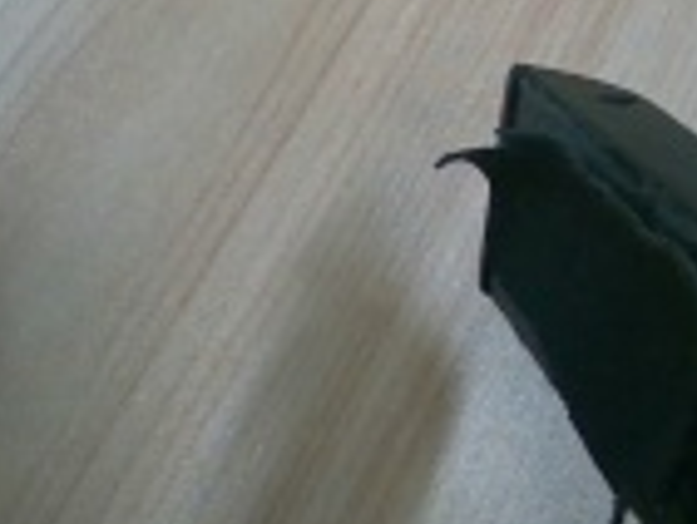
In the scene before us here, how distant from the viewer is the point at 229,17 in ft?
0.40

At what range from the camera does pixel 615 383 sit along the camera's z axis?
0.292 feet

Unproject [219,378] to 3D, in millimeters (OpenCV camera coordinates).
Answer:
(-13, 12, 111)

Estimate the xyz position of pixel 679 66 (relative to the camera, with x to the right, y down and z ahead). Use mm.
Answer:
(38, -24, 136)

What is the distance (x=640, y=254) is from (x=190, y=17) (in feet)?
0.20

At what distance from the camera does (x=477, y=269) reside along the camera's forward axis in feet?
0.40

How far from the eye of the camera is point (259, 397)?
0.366 feet

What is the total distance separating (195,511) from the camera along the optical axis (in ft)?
0.35

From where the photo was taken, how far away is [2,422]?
0.340 feet

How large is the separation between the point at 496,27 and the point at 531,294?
1.65 inches

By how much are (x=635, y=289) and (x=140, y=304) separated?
1.94 inches

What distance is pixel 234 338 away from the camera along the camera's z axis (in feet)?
0.37

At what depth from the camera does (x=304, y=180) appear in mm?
119

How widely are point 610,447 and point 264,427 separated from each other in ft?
0.12

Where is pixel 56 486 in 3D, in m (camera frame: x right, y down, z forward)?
(-0.029, 0.022, 0.104)

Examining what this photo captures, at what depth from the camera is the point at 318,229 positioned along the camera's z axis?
0.388 ft
